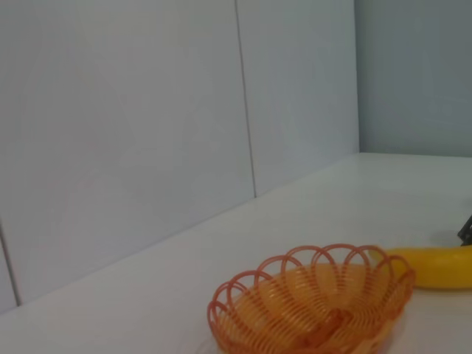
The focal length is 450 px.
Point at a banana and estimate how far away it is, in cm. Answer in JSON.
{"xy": [441, 268], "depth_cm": 40.6}
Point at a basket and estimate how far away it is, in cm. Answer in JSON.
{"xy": [320, 305], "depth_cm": 39.0}
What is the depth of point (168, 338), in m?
0.387
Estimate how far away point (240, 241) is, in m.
0.581
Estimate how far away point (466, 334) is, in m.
0.350
